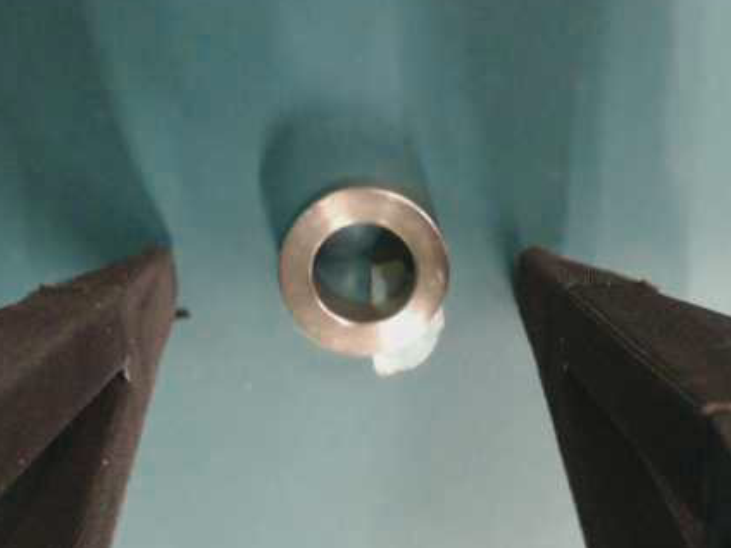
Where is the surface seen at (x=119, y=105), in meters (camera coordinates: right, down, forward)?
(-0.036, -0.025, 0.160)

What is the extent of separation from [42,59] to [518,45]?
0.069 meters

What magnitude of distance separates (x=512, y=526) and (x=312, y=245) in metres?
0.061

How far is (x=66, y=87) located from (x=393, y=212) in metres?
0.051

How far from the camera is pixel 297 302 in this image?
0.162 metres

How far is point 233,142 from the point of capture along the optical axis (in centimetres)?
16.2

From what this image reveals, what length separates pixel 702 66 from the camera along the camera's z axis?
0.522 feet

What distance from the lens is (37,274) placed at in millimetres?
168

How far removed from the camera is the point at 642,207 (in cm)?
16.5

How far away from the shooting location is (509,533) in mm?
184

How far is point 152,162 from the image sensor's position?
16.2 cm

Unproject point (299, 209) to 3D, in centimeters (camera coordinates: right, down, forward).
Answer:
(-1.0, -1.0, 16.4)

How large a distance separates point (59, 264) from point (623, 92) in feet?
0.290

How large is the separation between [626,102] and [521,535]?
2.90 inches

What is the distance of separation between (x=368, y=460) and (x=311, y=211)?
0.046 metres

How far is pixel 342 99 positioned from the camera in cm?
16.0

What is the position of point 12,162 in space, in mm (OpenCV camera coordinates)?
(-52, -16, 162)

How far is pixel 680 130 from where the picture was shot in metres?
0.162
